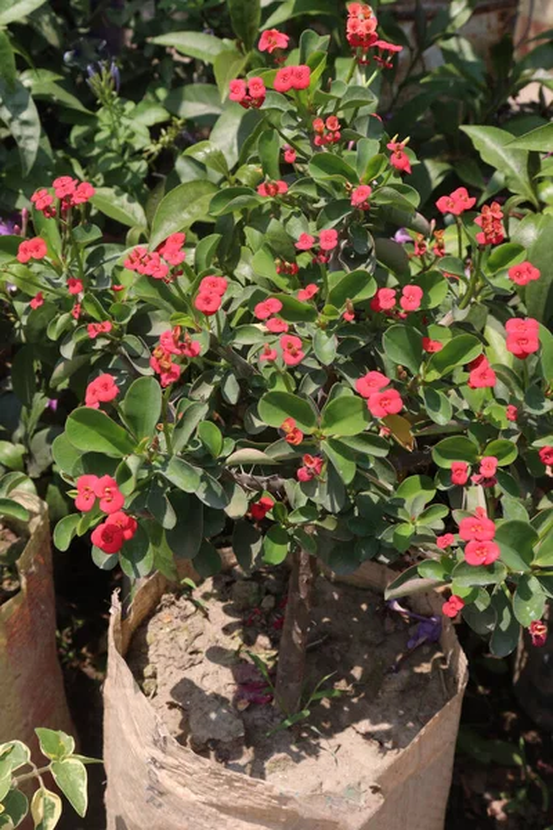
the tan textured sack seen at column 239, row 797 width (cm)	23.1
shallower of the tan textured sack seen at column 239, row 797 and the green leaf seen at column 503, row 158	tan textured sack
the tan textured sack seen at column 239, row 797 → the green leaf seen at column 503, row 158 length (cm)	50.6
